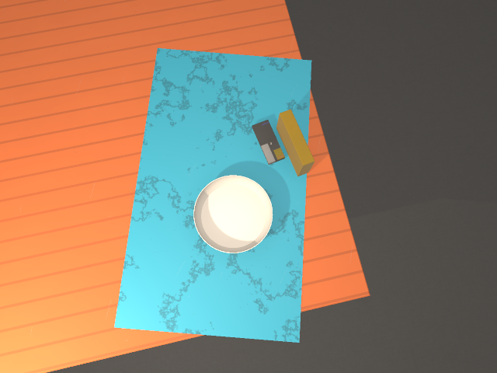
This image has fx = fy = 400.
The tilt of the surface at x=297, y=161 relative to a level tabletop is 88 degrees.
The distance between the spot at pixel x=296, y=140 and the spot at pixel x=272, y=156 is 2.9 inches.
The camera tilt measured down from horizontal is 75 degrees.
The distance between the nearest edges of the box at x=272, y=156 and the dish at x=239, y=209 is 2.0 inches.
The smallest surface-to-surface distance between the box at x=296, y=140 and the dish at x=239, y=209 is 3.0 inches.
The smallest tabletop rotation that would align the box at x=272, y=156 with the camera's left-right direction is 68 degrees.
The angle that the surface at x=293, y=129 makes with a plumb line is 89 degrees.
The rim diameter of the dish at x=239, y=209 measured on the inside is 5.7 inches.
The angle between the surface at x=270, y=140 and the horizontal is 0 degrees.
